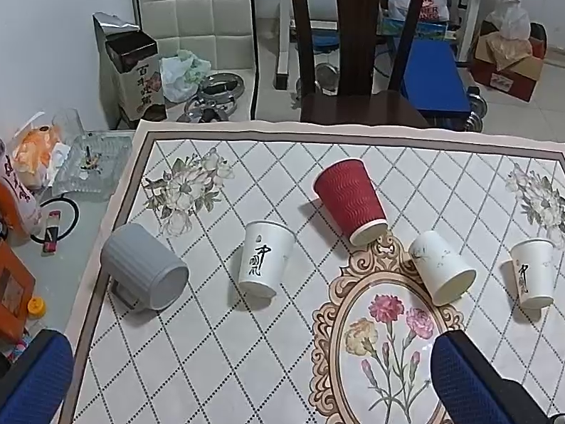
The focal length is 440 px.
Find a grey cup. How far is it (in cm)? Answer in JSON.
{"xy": [144, 267], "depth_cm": 54.5}
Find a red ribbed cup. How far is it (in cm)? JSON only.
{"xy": [349, 192], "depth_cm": 61.2}
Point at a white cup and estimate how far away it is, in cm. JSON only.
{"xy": [442, 267], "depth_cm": 53.1}
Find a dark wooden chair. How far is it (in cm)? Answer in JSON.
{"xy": [356, 28], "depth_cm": 123.9}
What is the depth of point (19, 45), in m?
0.78
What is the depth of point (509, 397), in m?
0.08
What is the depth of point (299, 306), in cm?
58.0
